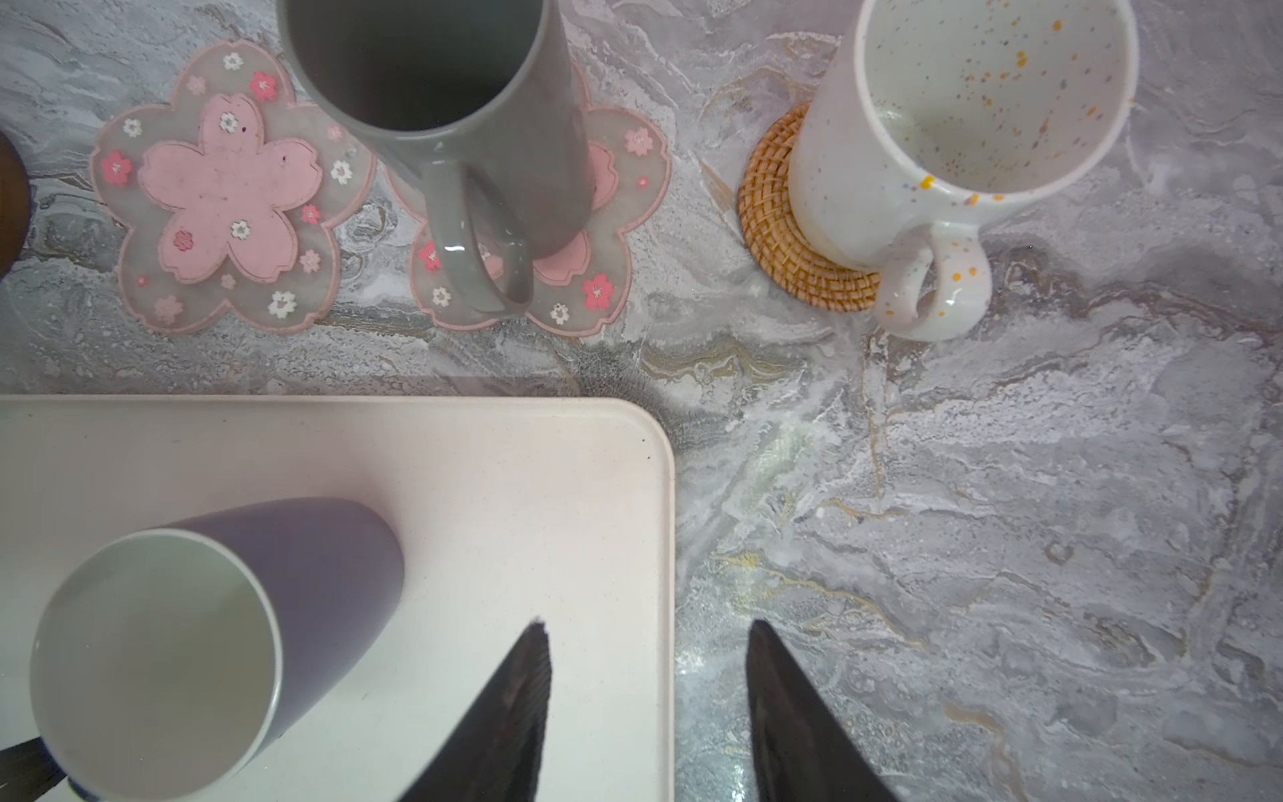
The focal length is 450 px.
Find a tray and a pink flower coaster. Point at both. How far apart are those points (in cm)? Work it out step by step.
Tray: pixel (523, 491), depth ≈ 23.8 cm
Pink flower coaster: pixel (229, 174), depth ≈ 24.7 cm
Offset in the image plane ≈ 22.9 cm
Depth offset = 24.7 - 23.8 = 0.9 cm
Straight-line distance = sqrt(offset in the image plane^2 + depth offset^2) = sqrt(22.9^2 + 0.9^2) = 22.9 cm
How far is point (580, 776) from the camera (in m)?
0.232
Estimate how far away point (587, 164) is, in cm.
21.2
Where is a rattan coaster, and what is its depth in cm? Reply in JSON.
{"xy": [835, 288], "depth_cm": 23.7}
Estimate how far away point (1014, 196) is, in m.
0.141
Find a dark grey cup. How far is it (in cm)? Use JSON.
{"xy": [478, 148], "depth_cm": 13.8}
